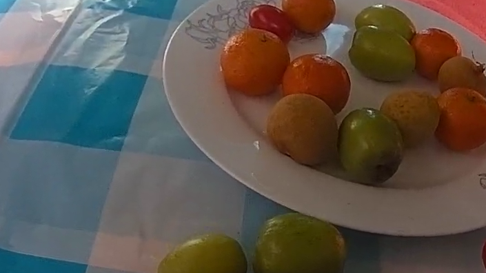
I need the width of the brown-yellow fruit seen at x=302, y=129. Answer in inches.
1 in
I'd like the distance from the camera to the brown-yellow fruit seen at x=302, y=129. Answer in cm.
21 cm
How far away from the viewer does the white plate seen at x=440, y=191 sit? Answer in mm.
215 mm
